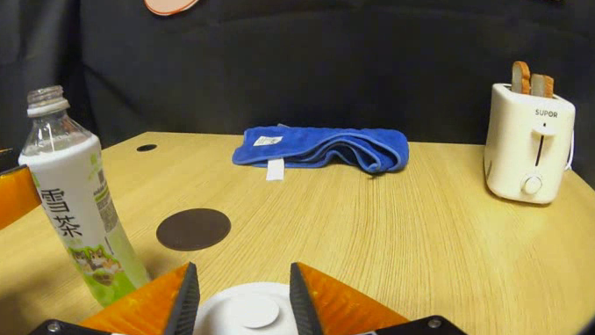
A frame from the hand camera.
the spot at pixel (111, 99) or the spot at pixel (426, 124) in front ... the spot at pixel (426, 124)
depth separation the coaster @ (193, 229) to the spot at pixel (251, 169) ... 172 mm
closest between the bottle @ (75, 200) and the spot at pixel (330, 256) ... the bottle @ (75, 200)
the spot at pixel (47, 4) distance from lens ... 499 mm
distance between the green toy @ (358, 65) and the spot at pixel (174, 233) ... not in this picture
